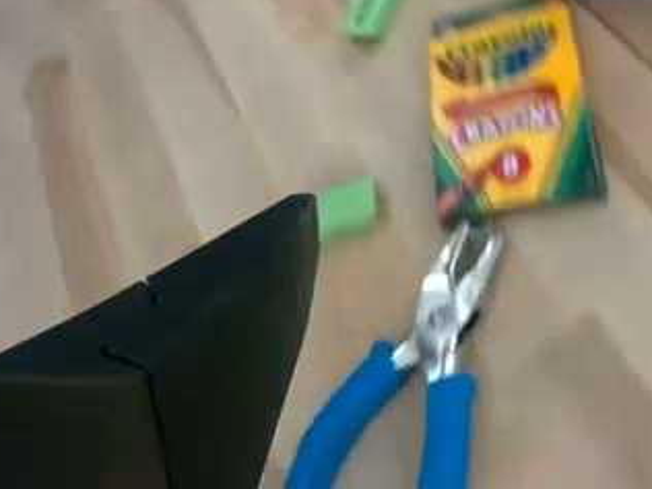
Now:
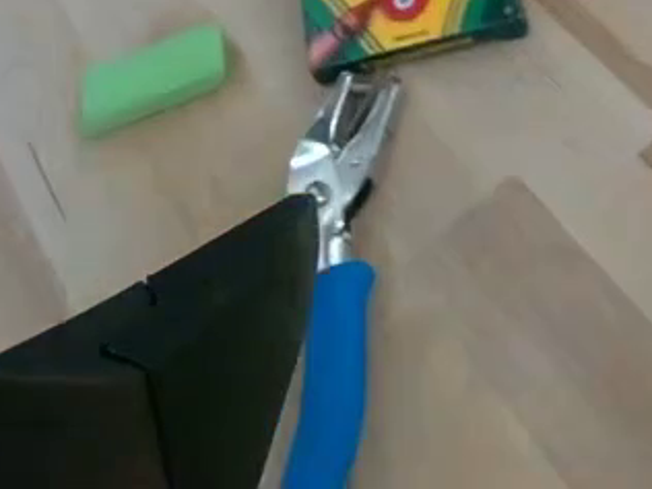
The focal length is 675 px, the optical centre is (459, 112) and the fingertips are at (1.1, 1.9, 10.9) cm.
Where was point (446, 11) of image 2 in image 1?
[542, 180]
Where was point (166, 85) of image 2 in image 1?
[333, 226]
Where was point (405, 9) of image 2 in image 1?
[511, 175]
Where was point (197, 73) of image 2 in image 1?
[355, 216]
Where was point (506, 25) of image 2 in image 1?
[589, 195]
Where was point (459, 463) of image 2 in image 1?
out of view
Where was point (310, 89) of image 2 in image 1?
[437, 235]
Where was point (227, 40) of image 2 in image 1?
[378, 191]
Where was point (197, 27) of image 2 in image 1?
[357, 180]
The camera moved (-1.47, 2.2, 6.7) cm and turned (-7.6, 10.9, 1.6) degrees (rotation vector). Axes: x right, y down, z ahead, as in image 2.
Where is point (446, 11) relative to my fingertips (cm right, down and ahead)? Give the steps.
Match in image 1: (542, 180)
Lens distortion: small
With the camera's turn undone = (542, 180) rotated by (7.6, -10.9, -1.6) degrees = (413, 89)
Parallax in y = 89 − 11 = 78 px
Pixels from centre = 89 − 112 = -23 px
Depth = (focal length × move down − pixels from centre × move ahead) / parallax = (675 × 2.2 − (-23) × 6.7) / 78 = (1485 − (-154.1)) / 78 = 1639.1 / 78 = 21.0 cm
Right of the camera = (x − centre x) × depth / focal length = (446 − 459) × 21.0 / 675 = -0.4 cm
Down from the camera = (y − centre y) × depth / focal length = (11 − 112) × 21.0 / 675 = -3.1 cm
From the fingertips = (right, down, depth) − fingertips = (-0.4, -3.1, 21.0) − (1.1, 1.9, 10.9) = (-1.5, -5.0, 10.1) cm
If I closed now, would that point be between the fingertips? no
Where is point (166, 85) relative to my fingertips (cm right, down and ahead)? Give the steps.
Match in image 1: (333, 226)
Lens distortion: small
With the camera's turn undone = (333, 226) rotated by (7.6, -10.9, -1.6) degrees = (198, 144)
Parallax in y = 144 − 85 = 59 px
Pixels from centre = 144 − 112 = 32 px
Depth = (focal length × move down − pixels from centre × move ahead) / parallax = (675 × 2.2 − 32 × 6.7) / 59 = (1485 − 214.4) / 59 = 1270.6 / 59 = 21.5 cm
Right of the camera = (x − centre x) × depth / focal length = (166 − 459) × 21.5 / 675 = -9.3 cm
Down from the camera = (y − centre y) × depth / focal length = (85 − 112) × 21.5 / 675 = -0.9 cm
From the fingertips = (right, down, depth) − fingertips = (-9.3, -0.9, 21.5) − (1.1, 1.9, 10.9) = (-10.4, -2.8, 10.6) cm
If I closed now, would that point be between the fingertips? no
